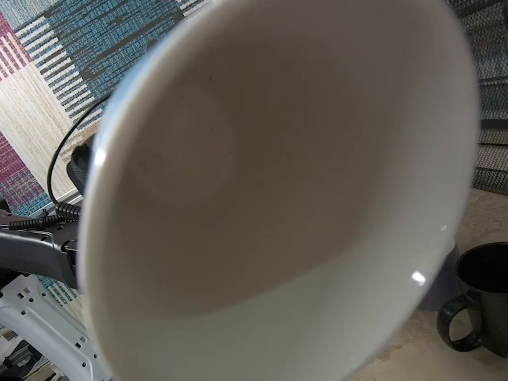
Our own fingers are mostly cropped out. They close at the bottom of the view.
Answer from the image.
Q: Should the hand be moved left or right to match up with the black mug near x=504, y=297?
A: right
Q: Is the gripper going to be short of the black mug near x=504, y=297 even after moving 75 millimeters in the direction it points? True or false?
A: true
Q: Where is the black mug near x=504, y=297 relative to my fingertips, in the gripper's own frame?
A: 287 millimeters right / 111 millimeters down / 154 millimeters forward
